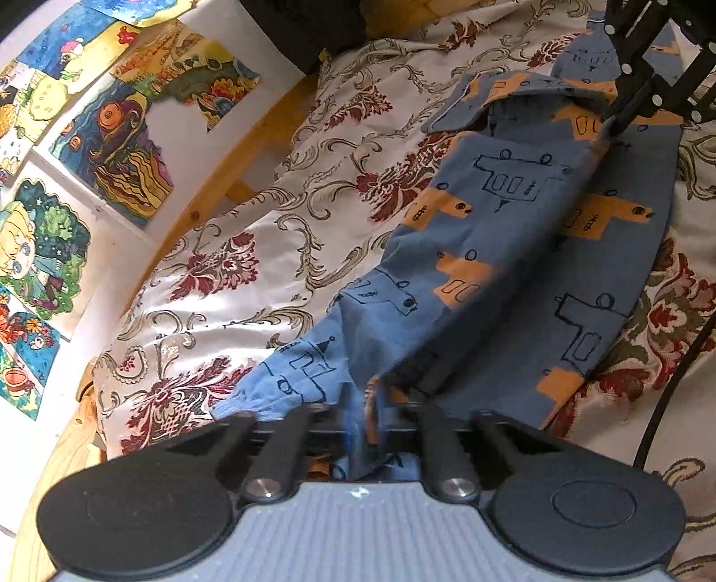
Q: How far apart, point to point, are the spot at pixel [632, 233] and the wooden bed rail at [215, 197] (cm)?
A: 73.5 centimetres
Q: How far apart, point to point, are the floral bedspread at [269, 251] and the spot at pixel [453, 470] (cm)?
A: 40.0 centimetres
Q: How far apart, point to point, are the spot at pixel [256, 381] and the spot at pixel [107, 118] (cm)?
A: 81.4 centimetres
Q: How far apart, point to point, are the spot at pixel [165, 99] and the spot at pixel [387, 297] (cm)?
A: 81.7 centimetres
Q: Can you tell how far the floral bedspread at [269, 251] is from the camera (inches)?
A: 16.6 inches
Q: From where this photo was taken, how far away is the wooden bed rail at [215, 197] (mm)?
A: 656 millimetres
